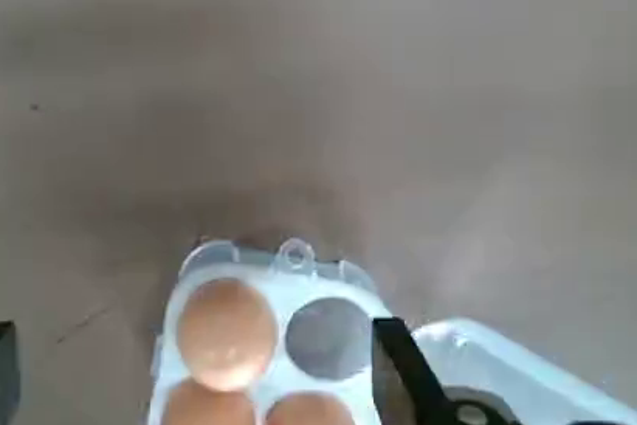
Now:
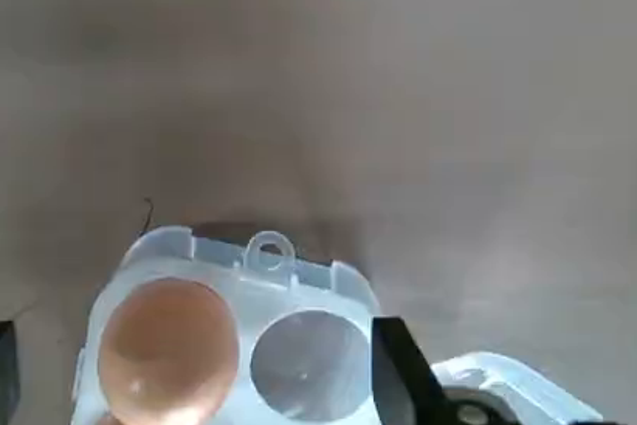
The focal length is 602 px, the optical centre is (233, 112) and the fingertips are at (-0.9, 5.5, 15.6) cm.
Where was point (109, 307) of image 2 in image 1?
[180, 302]
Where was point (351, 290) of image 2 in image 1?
[356, 281]
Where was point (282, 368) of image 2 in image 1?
[308, 340]
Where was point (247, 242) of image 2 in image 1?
[278, 250]
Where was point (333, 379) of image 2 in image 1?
[346, 346]
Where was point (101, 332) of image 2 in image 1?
[176, 321]
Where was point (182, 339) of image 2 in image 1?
[234, 323]
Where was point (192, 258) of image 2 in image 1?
[237, 262]
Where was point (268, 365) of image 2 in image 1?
[298, 338]
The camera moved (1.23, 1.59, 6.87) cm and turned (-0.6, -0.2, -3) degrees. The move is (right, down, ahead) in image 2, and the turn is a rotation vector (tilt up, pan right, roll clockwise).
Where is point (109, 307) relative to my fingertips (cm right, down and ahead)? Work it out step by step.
Match in image 1: (180, 302)
Lens distortion: small
Corrected for the turn = (180, 302) rotated by (0.6, 0.2, 3) degrees = (173, 292)
Shift in x = 173 - 109 = 64 px
Pixels from centre = 173 - 233 = -60 px
Depth = (focal length * move right - pixels from centre * move ahead) / shift = (602 * 1.23 - (-60) * 6.87) / 64 = (740.46 - (-412.2)) / 64 = 1152.66 / 64 = 18.0 cm
Right of the camera = (x - centre x) * depth / focal length = (109 - 233) * 18.0 / 602 = -3.7 cm
Down from the camera = (y - centre y) * depth / focal length = (307 - 112) * 18.0 / 602 = 5.8 cm
From the fingertips = (right, down, depth) - fingertips = (-3.7, 5.8, 18.0) - (-0.9, 5.5, 15.6) = (-2.8, 0.3, 2.4) cm
Between the fingers? no
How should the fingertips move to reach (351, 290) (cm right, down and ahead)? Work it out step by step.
Match in image 1: (356, 281)
Lens distortion: small
Corrected for the turn = (356, 281) rotated by (0.6, 0.2, 3) degrees = (349, 281)
Shift in y = 281 - 290 = -9 px, too small to triangulate
Depth by eye ~ 19.6 cm
Right of the camera = (x - centre x) * depth / focal length = (351 - 233) * 19.6 / 602 = 3.8 cm
Down from the camera = (y - centre y) * depth / focal length = (290 - 112) * 19.6 / 602 = 5.8 cm
From the fingertips = (right, down, depth) - fingertips = (3.8, 5.8, 19.6) - (-0.9, 5.5, 15.6) = (4.7, 0.3, 4.0) cm
Between the fingers? no
